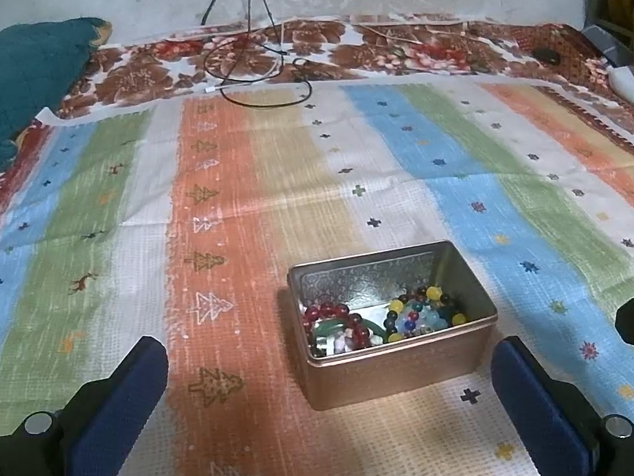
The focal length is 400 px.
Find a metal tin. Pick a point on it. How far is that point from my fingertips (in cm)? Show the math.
Where the fingertips would meet: at (327, 335), depth ~ 13.1 cm
Metal tin: at (363, 281), depth ~ 33.9 cm
Forward = object depth - fingertip depth = 33.9 - 13.1 = 20.8 cm
Right of the fingertips ~ 3.0 cm
Down from the fingertips ~ 0.9 cm
Straight-line distance = sqrt(forward**2 + right**2 + down**2) = sqrt(20.8**2 + 3.0**2 + 0.9**2) = 21.0 cm
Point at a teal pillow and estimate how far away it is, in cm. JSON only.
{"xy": [25, 71], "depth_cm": 66.7}
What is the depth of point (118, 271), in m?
0.378
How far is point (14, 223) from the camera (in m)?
0.442
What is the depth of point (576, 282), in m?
0.373
